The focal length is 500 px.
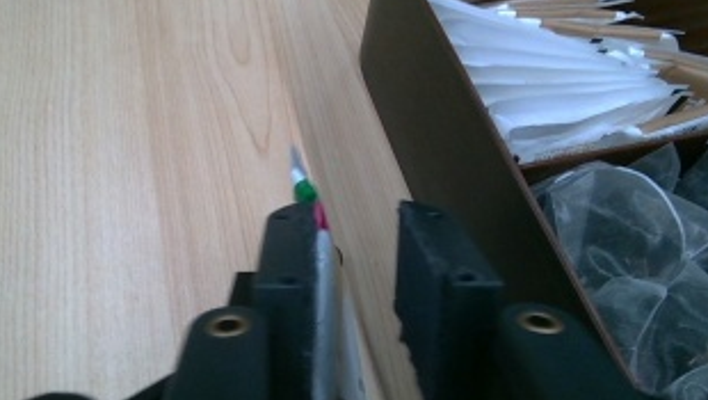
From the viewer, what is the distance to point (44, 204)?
6.61 inches

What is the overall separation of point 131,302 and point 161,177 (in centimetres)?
4.9

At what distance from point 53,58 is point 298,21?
0.109 m

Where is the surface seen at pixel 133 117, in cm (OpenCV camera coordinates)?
(-8.8, -3.3, 19.2)

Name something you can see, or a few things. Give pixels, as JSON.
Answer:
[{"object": "thin sachet", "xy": [330, 312]}]

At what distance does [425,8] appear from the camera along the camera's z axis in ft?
0.503

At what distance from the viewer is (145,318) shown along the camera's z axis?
15.4cm

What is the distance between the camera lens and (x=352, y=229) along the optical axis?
181 mm

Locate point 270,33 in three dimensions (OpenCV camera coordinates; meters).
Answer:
(-0.039, -0.077, 0.227)

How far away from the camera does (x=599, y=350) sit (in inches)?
2.61

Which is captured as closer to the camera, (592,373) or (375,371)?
(592,373)

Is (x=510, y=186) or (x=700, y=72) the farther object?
(x=700, y=72)

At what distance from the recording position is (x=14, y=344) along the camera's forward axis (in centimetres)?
14.3

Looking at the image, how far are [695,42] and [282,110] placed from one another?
0.546 ft

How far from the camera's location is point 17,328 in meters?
0.146

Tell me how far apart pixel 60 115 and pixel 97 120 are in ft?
0.049

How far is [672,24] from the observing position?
0.216 m

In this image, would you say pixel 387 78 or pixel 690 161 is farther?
pixel 387 78
